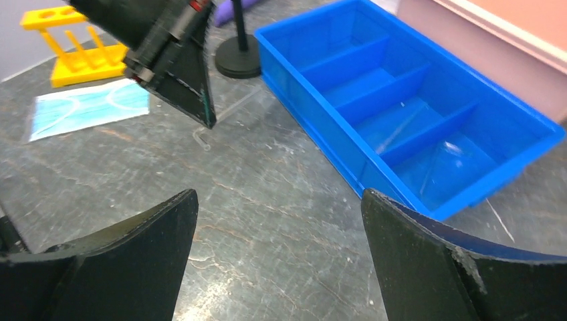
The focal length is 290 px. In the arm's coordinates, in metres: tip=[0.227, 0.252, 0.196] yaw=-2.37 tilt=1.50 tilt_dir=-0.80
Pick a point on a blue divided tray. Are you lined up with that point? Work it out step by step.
Blue divided tray: at (327, 134)
Spot straight below the gripper: (287, 280)
Gap right in the picture ~ 0.053 m
Gap up in the picture ~ 0.165 m
Picture right, in the arm's axes = (cos(yaw), sin(yaw)) = (cos(-2.37), sin(-2.37)) = (-0.717, -0.697)
Picture up, in the arm's axes = (-sin(yaw), cos(yaw)) = (0.697, -0.717)
Move = gap right * picture right + gap up * picture up = 0.053 * (-0.717, -0.697) + 0.165 * (0.697, -0.717) = (0.077, -0.155) m
Goal = tip + move = (0.227, 0.252) + (0.077, -0.155) = (0.304, 0.097) m
Distance to move = sqrt(0.077**2 + (-0.155)**2) = 0.173 m
Lined up (within 0.02 m)? 0.173 >= 0.02, so no
